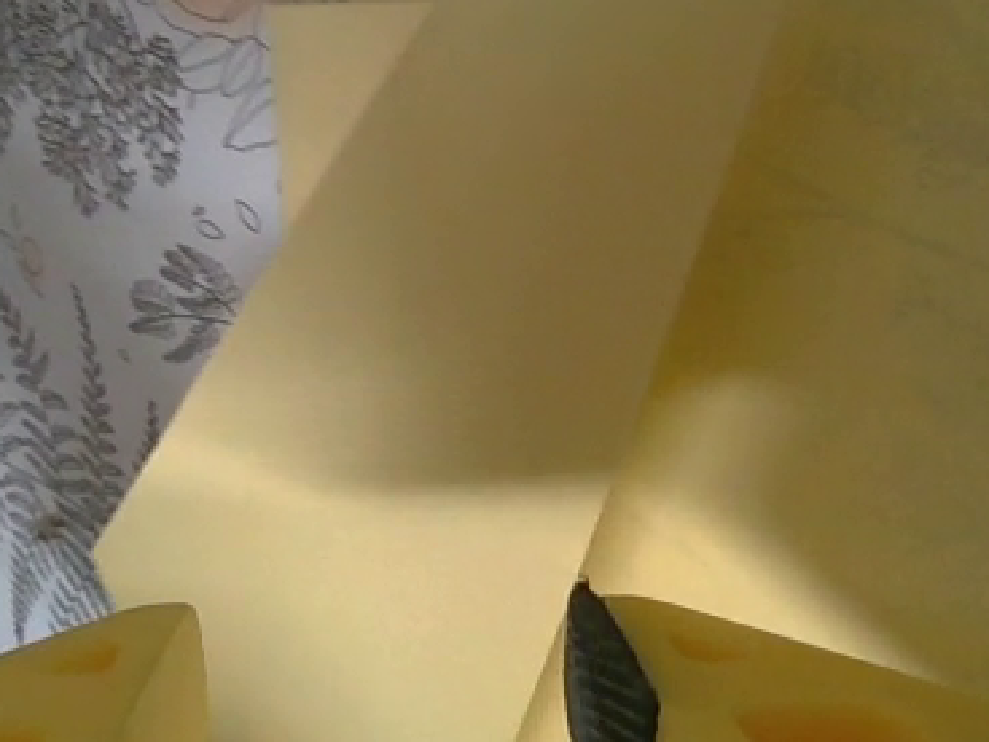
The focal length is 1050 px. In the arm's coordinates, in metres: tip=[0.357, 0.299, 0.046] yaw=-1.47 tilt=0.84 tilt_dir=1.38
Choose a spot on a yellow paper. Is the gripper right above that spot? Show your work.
Yellow paper: pixel (369, 490)
Spot straight below the gripper: (541, 561)
Error right in the image ≈ -0.017 m
Error up in the image ≈ 0.005 m
Image right, in the arm's axes = (cos(yaw), sin(yaw)) = (cos(-1.47), sin(-1.47)) = (0.101, -0.995)
Image up, in the arm's axes = (-sin(yaw), cos(yaw)) = (0.995, 0.101)
Move = error right * image right + error up * image up = -0.017 * (0.101, -0.995) + 0.005 * (0.995, 0.101) = (0.003, 0.017) m
Goal = tip + move = (0.357, 0.299) + (0.003, 0.017) = (0.360, 0.316) m
Length of the move = sqrt(0.003^2 + 0.017^2) = 0.017 m
Lined up (within 0.02 m)? 0.017 < 0.02, so yes
